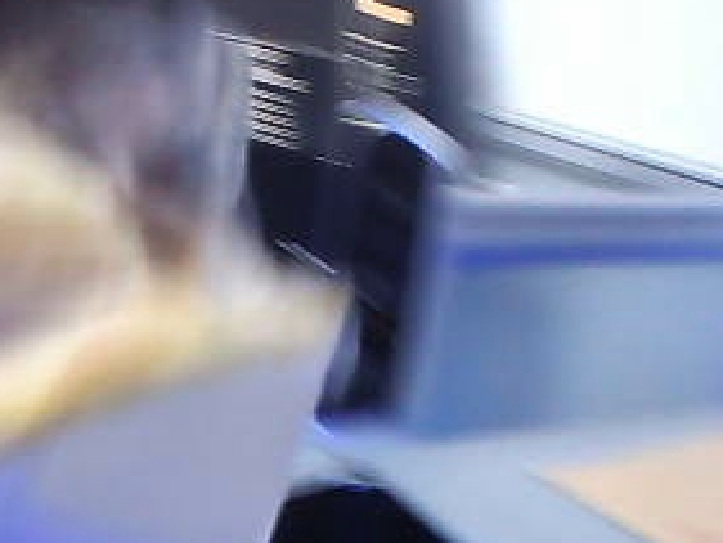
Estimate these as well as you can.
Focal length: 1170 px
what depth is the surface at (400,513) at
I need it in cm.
I'd say 53.5 cm.

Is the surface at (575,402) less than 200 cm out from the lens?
yes

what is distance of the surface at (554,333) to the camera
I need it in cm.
That's 83.6 cm.

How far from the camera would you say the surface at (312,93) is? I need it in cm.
Roughly 138.3 cm.

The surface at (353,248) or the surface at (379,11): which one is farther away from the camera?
The surface at (379,11) is further.

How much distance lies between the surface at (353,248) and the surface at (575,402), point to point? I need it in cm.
Estimated: 60.5 cm.

